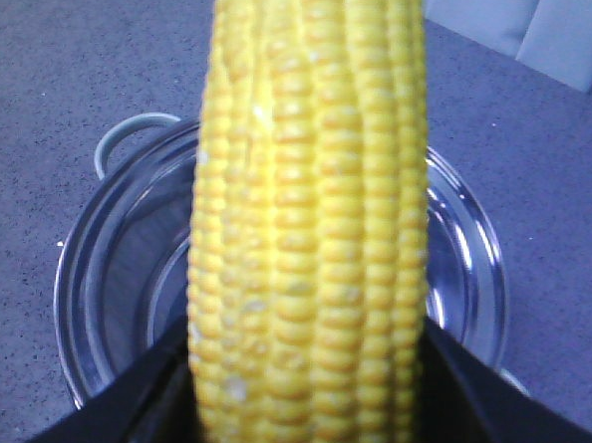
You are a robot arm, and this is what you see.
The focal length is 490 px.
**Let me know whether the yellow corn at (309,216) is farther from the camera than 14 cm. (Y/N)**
N.

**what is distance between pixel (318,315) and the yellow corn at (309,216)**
1.6 cm.

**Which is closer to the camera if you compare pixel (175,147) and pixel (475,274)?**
Pixel (475,274).

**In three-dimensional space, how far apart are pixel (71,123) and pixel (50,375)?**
25.2 cm.

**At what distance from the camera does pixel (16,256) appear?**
41.5 cm.

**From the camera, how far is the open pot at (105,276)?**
27.2 cm.

